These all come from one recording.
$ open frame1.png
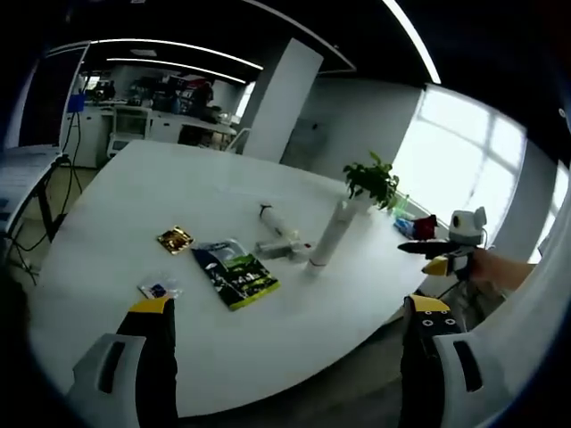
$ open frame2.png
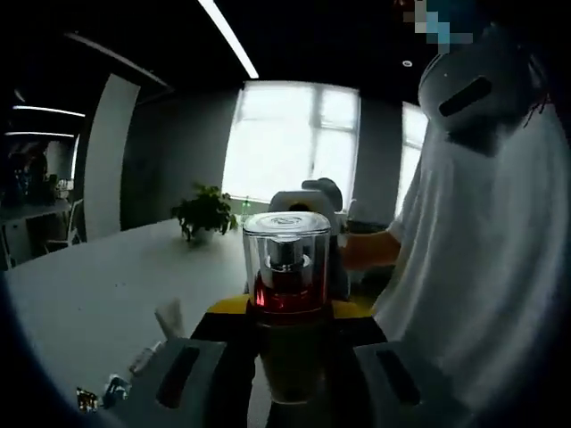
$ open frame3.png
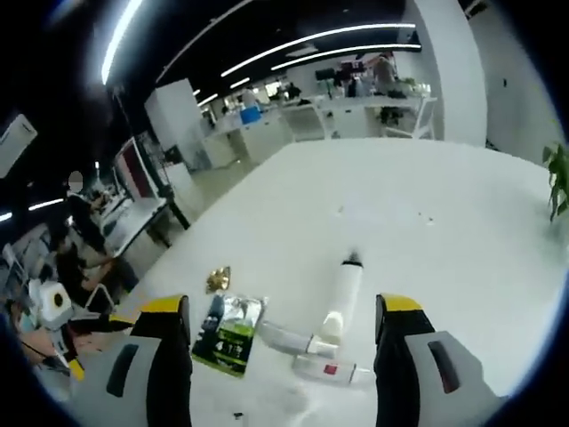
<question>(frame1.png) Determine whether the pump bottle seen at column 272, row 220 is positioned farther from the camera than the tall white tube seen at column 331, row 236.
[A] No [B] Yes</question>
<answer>B</answer>
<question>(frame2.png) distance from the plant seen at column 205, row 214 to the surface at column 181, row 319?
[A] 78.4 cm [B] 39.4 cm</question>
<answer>A</answer>
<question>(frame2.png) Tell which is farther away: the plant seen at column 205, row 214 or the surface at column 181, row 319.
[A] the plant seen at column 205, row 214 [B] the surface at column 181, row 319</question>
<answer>A</answer>
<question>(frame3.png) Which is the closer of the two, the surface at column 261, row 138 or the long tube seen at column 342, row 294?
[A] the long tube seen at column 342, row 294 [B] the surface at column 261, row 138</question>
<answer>A</answer>
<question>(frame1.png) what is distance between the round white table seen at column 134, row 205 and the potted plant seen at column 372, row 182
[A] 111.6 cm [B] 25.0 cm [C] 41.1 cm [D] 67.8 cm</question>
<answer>A</answer>
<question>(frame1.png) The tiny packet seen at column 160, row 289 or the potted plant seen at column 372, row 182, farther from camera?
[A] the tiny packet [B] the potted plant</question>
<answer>B</answer>
